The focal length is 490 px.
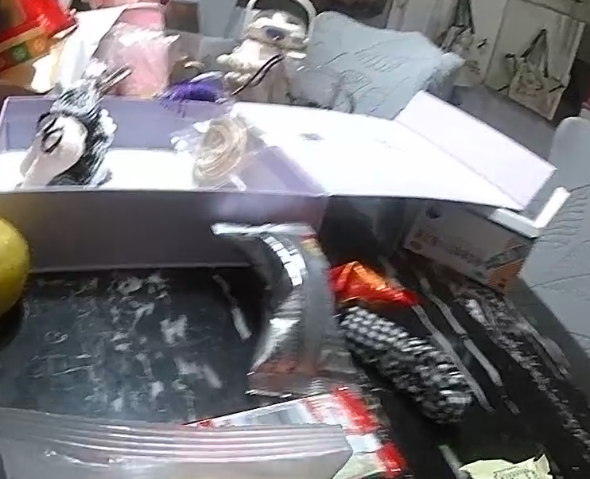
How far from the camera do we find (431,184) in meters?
0.412

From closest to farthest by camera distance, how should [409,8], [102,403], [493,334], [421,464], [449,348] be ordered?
[102,403], [421,464], [449,348], [493,334], [409,8]

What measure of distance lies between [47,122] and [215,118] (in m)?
0.194

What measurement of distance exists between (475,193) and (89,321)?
343 millimetres

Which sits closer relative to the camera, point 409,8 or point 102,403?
point 102,403

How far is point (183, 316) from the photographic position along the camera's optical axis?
0.277 m

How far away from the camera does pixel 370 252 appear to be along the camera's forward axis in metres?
0.424

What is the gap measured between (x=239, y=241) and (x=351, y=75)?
2.445ft

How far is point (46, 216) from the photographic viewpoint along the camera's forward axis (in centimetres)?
25.7

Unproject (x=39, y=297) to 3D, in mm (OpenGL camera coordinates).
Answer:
(-146, -29, -253)

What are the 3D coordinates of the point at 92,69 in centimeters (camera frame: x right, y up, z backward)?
(-19.7, 18.9, -46.4)

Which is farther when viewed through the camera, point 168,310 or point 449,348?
point 449,348

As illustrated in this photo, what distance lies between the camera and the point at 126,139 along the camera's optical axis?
46.6 cm

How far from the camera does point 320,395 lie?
24.0cm

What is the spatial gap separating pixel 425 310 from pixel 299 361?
0.160 m

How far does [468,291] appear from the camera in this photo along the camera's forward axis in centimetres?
42.7

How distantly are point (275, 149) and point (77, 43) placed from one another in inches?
10.65

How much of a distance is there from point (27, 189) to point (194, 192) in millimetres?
99

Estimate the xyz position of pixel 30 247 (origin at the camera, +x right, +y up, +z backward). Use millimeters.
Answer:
(-155, 1, -261)

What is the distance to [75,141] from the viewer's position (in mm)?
338

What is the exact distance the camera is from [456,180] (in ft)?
1.464

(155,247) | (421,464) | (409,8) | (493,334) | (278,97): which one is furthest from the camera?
(409,8)

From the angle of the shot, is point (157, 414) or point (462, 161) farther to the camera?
point (462, 161)
